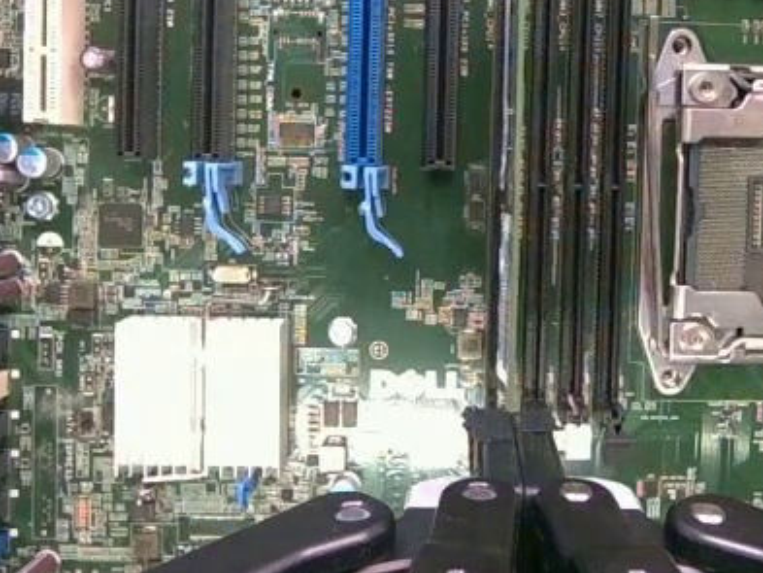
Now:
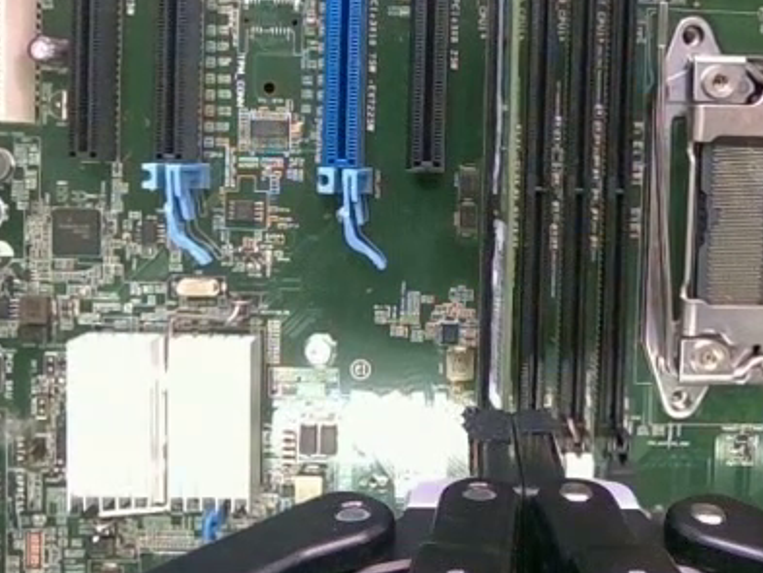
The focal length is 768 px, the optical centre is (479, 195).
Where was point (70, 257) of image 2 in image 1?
[115, 247]
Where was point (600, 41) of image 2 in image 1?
[597, 51]
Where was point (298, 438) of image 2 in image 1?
[321, 412]
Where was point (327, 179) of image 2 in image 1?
[349, 176]
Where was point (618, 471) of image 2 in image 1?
[613, 440]
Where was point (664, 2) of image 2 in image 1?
[655, 16]
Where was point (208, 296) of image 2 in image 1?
[240, 282]
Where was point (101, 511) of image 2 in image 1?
[145, 478]
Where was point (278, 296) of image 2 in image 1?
[304, 282]
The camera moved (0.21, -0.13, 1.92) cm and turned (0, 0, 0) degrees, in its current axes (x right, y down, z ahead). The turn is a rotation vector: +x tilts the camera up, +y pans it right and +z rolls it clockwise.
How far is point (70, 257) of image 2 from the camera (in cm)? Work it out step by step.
Match in image 1: (115, 247)
Lens distortion: small
With the camera's turn undone = (115, 247) rotated by (0, 0, 0) degrees = (115, 247)
Shift in x = 115 - 70 = 45 px
Pixels from centre = 115 - 479 = -364 px
Depth = (focal length * move right - pixels from centre * move ahead) / shift = (768 * 0.21 - (-364) * 1.92) / 45 = (161.28 - (-698.88)) / 45 = 860.16 / 45 = 19.1 cm
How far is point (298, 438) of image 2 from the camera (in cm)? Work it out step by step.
Match in image 1: (321, 412)
Lens distortion: small
With the camera's turn undone = (321, 412) rotated by (0, 0, 0) degrees = (321, 412)
Shift in y = 412 - 438 = -26 px
Pixels from centre = 412 - 195 = 217 px
Depth = (focal length * move down - pixels from centre * move ahead) / shift = (768 * (-0.13) - 217 * 1.92) / (-26) = (-99.84 - 416.64) / (-26) = -516.48 / (-26) = 19.9 cm
